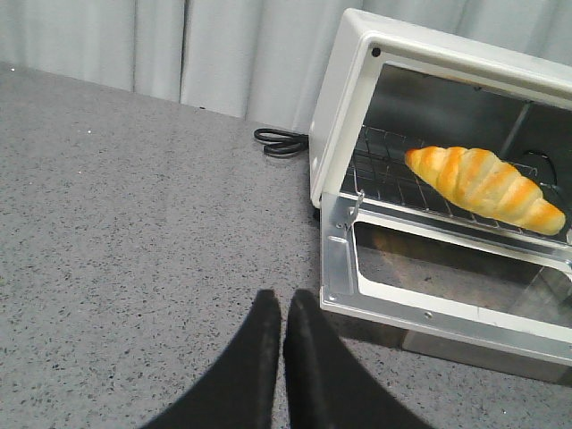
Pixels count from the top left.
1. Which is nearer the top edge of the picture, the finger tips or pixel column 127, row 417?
the finger tips
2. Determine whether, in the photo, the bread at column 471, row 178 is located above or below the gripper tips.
above
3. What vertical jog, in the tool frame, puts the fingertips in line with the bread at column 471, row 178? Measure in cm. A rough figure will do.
6 cm down
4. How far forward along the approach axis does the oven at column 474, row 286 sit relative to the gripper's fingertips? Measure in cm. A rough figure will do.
~28 cm
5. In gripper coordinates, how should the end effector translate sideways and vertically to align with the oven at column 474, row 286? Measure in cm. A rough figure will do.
19 cm to the right; 17 cm down
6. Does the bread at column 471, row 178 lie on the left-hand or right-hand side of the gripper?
right
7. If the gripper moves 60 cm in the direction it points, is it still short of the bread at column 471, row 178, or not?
no
